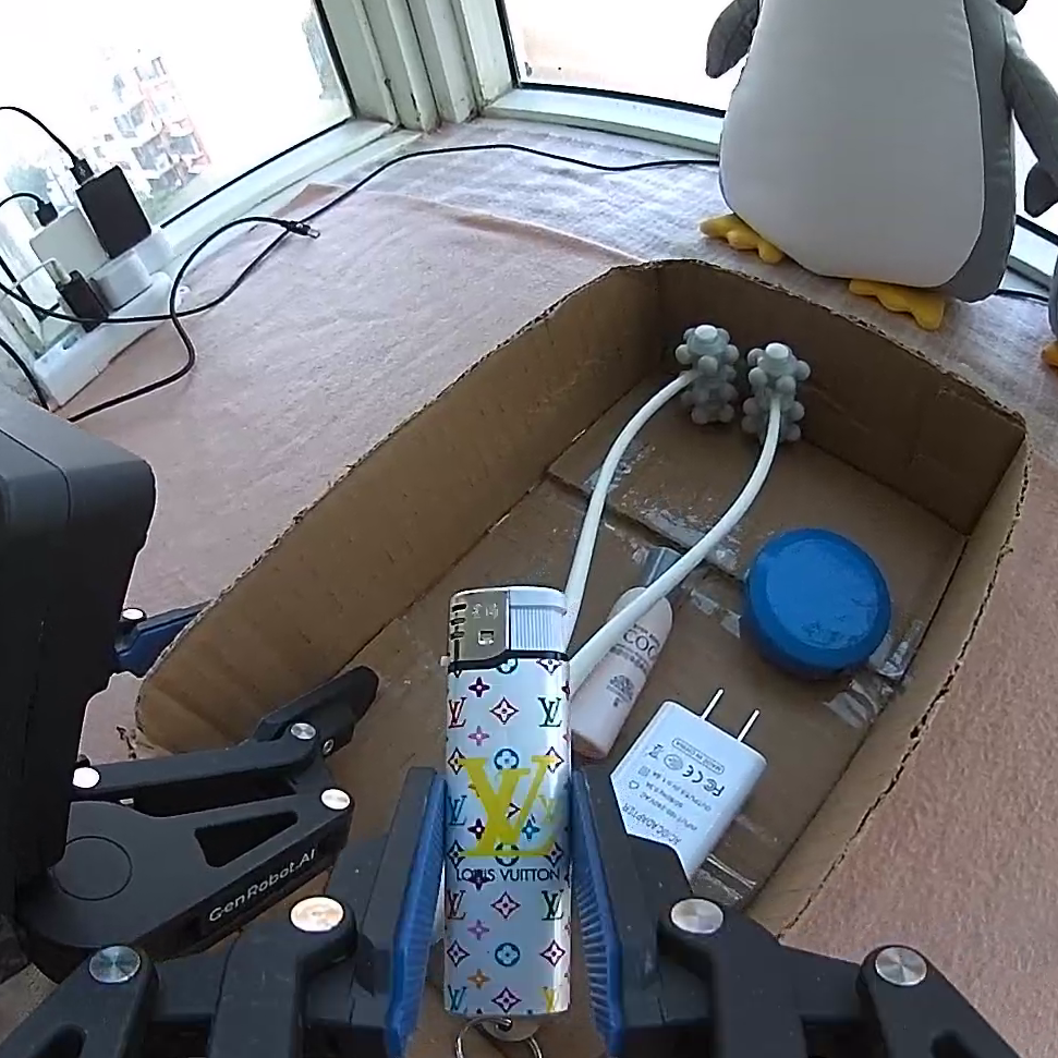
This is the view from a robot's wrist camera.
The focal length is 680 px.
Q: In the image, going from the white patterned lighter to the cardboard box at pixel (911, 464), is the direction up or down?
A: Up.
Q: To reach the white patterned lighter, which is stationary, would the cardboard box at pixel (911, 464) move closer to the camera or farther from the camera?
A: Closer.
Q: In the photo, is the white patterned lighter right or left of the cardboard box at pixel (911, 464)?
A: Left.
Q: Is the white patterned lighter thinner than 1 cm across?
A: No.
